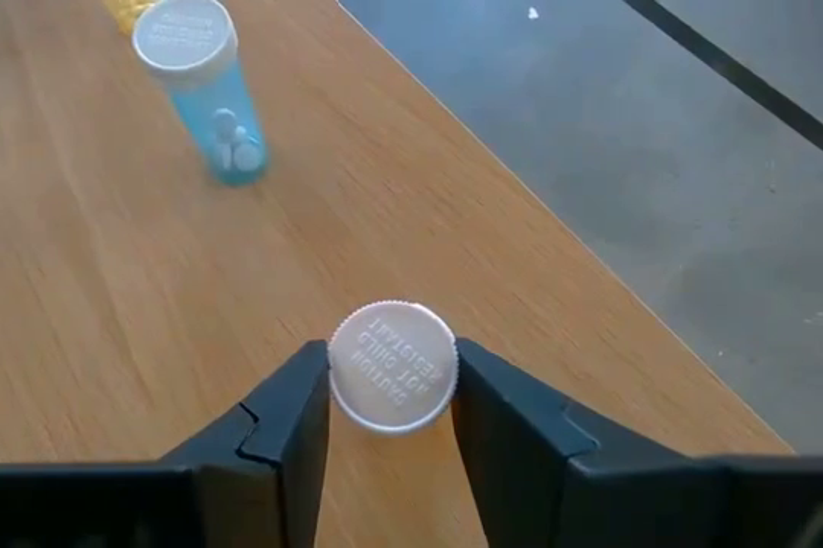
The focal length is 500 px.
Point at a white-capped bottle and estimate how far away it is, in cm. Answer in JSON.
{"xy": [392, 367], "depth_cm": 9.8}
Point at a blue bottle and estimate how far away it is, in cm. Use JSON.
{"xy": [214, 95], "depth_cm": 13.8}
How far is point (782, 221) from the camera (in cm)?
120.4
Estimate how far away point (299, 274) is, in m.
0.168
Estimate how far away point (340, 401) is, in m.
0.098
